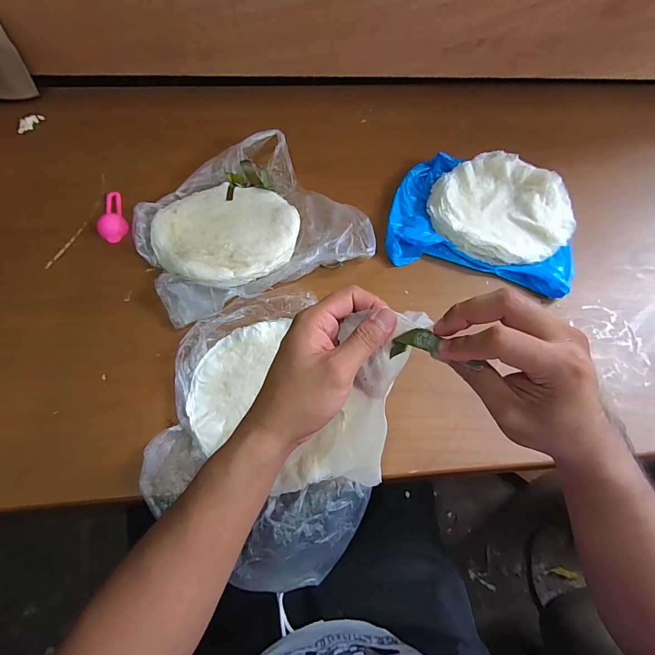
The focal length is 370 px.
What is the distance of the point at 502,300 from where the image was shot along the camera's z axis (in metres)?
0.238

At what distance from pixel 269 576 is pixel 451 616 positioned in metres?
0.267

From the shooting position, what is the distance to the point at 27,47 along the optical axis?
0.688 metres

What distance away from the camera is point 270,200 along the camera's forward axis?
1.944ft

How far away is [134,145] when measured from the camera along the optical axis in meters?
0.685

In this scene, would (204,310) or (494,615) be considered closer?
(204,310)

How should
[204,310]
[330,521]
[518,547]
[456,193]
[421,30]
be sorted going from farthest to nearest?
[518,547]
[421,30]
[456,193]
[204,310]
[330,521]

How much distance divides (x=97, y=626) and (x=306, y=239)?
482 millimetres

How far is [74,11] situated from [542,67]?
90.8 centimetres

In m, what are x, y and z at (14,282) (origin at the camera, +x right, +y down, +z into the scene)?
(-0.445, -0.064, 0.527)

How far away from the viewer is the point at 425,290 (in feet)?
1.792

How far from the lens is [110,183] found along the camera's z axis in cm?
62.9

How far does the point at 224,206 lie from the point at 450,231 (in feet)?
1.164

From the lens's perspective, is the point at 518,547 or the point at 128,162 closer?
the point at 128,162

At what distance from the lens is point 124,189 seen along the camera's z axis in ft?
2.046

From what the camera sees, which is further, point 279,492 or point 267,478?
point 279,492

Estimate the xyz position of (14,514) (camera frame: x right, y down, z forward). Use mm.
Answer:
(-993, 592, 1173)

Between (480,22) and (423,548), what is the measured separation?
93.9cm

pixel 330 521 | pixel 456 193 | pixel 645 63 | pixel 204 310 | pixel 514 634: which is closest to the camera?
pixel 330 521

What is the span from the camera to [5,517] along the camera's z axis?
45.50 inches

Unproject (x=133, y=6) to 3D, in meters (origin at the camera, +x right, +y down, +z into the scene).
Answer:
(-0.344, -0.569, 0.657)

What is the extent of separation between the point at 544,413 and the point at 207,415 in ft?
1.134

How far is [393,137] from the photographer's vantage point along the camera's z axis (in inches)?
28.77
